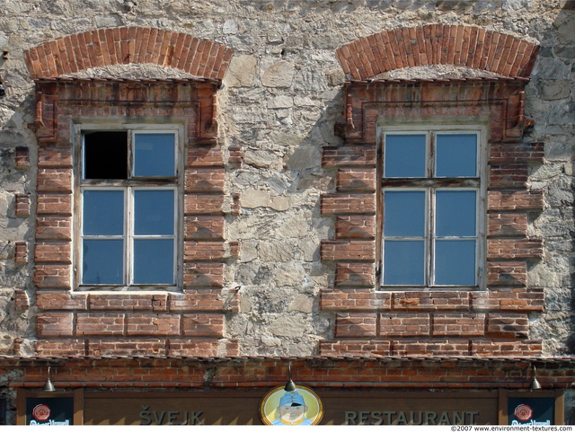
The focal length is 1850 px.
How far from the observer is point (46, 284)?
17341 mm

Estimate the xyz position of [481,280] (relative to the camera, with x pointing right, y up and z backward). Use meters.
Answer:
(1.83, -0.61, -17.48)

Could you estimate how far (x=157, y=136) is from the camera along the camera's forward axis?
17.9 m

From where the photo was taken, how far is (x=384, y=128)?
701 inches

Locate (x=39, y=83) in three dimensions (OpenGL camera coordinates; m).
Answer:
(-2.36, 1.25, -17.60)

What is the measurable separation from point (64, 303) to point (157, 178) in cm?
152

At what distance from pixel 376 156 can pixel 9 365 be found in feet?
13.1

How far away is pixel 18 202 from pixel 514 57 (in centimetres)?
491

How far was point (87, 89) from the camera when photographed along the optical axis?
57.8ft

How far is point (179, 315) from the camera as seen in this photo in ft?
56.7

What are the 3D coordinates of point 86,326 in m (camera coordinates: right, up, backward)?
(-1.87, -1.03, -17.27)

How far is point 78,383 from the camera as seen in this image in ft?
56.2

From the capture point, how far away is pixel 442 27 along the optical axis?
17762mm

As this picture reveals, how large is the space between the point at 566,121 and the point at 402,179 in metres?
1.65

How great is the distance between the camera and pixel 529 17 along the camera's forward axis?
17.8 m

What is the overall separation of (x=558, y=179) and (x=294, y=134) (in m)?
2.54

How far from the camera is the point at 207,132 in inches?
690

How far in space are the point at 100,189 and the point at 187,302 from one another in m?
1.48
